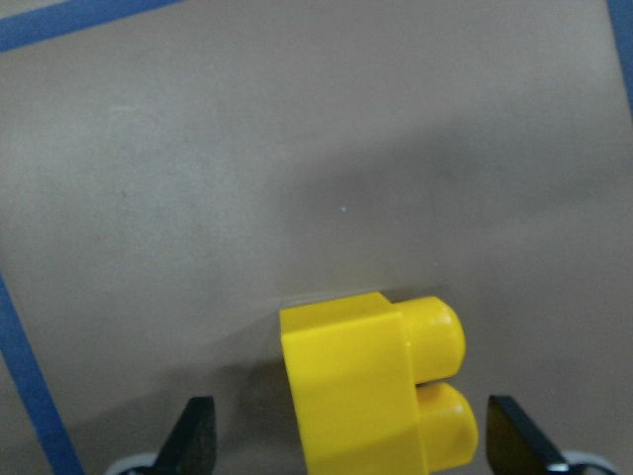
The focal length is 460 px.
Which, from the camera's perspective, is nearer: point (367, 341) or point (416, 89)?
point (367, 341)

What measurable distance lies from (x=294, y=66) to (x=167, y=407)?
12.9 cm

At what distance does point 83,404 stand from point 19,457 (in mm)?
31

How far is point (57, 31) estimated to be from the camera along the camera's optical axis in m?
0.15

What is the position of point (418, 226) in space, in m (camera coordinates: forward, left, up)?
(0.167, -0.036, 0.005)

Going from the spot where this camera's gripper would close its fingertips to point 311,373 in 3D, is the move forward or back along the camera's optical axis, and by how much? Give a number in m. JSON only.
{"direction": "back", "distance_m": 0.024}

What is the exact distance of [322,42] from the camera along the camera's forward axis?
15.8 cm

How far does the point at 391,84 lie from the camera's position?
161 mm

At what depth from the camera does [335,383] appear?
0.14m

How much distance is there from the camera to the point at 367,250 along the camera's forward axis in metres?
0.17

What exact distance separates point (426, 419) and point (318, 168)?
0.09 meters

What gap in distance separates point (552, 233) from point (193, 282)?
0.13 metres

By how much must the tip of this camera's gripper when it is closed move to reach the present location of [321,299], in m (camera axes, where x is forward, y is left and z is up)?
(0.006, 0.011, 0.036)

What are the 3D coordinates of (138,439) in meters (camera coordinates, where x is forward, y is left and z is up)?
(0.167, 0.066, -0.073)

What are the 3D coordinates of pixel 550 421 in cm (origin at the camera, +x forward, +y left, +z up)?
(18.0, -9.1, -7.1)

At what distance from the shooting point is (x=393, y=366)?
0.455 feet

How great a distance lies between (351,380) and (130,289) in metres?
0.08

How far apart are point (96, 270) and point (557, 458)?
150 mm

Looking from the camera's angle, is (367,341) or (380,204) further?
(380,204)

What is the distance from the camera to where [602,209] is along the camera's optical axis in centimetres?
17.2

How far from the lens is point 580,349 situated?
17.8cm

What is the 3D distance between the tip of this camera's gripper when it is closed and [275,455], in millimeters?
39

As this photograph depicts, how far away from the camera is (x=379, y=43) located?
159mm

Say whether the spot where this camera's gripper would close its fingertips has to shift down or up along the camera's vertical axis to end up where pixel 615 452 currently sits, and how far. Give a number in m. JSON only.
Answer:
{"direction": "down", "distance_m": 0.029}
